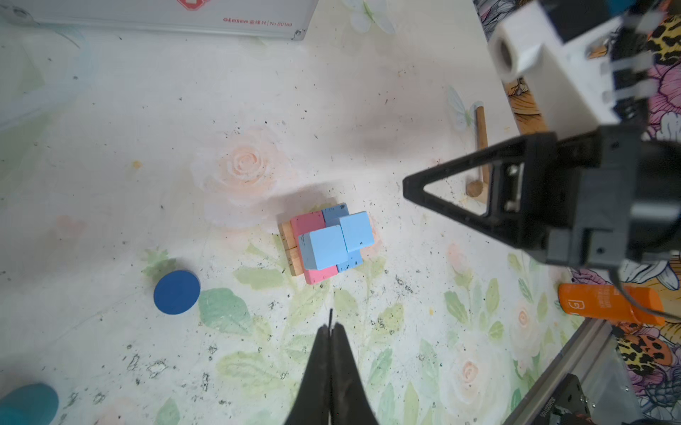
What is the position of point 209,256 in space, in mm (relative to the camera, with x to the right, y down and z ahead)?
(-107, 42, 209)

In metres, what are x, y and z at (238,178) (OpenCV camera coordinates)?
(-0.091, -0.024, 0.234)

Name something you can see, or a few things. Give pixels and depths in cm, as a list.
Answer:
- orange tube [608, 304]: 39.4 cm

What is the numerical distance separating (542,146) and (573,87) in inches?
1.30

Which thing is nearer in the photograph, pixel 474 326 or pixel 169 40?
pixel 169 40

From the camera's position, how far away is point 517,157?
139 mm

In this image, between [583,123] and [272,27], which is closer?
[583,123]

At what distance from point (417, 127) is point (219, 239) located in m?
0.31

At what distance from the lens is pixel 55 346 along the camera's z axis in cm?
15.9

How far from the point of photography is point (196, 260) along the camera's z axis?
0.20 metres

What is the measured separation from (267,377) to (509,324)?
0.37 m

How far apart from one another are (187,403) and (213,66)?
0.28m

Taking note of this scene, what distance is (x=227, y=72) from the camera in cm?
25.1

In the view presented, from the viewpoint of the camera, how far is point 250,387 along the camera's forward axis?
7.99 inches

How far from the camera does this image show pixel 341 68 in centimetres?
32.2

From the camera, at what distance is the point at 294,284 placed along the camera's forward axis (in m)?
0.24

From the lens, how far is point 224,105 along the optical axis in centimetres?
24.2

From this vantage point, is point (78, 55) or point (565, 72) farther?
point (78, 55)
